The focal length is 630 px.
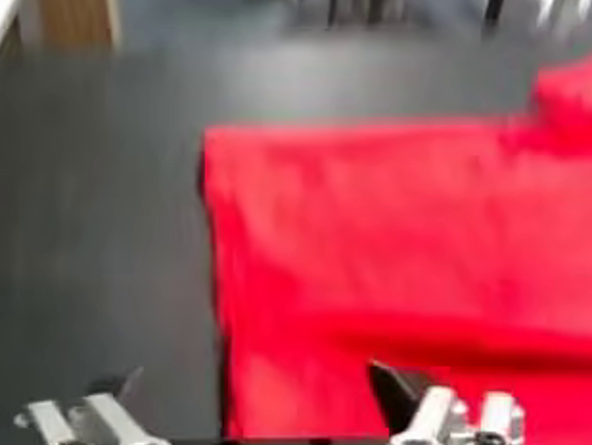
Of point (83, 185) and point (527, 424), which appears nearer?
point (527, 424)

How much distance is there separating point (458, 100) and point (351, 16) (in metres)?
2.152

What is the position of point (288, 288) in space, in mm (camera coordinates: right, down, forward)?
(-6, 39, 376)

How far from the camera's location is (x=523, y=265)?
0.409 metres

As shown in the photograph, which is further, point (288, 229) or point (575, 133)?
point (575, 133)

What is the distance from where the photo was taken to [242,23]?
2.816 metres

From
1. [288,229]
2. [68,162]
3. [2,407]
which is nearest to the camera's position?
[2,407]

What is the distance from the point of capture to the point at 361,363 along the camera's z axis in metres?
0.338

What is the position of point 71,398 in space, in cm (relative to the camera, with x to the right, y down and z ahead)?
(-11.3, 8.8, 30.6)

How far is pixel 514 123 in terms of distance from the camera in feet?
1.825

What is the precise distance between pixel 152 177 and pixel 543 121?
1.100ft

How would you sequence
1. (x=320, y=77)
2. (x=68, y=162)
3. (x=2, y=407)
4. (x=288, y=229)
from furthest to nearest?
1. (x=320, y=77)
2. (x=68, y=162)
3. (x=288, y=229)
4. (x=2, y=407)

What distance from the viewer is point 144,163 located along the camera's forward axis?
481 mm

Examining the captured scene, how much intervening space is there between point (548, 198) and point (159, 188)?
0.916ft

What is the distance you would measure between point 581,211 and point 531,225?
42 mm

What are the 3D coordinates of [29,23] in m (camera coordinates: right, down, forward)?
(-0.497, -0.369, 1.131)

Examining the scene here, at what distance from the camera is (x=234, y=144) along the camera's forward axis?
1.635 feet

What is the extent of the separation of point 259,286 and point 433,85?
0.331 m

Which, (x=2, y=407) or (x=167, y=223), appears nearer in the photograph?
(x=2, y=407)

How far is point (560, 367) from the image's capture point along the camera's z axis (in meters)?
0.350

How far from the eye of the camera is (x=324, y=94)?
0.588 meters

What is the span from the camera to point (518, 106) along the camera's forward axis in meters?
0.591

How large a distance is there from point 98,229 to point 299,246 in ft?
0.446
